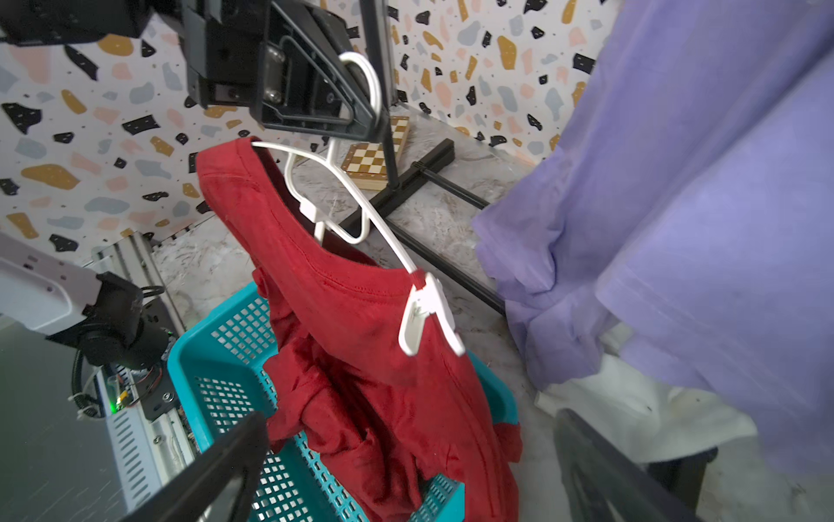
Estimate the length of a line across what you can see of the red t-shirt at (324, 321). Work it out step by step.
Actual size ≈ 38.3 cm
Endpoints: (217, 146), (422, 481)
Size in pixels = √((422 - 217)² + (481 - 146)²) = 393 px
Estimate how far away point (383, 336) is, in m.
0.219
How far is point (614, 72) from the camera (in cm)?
26.5
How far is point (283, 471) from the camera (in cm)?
35.0
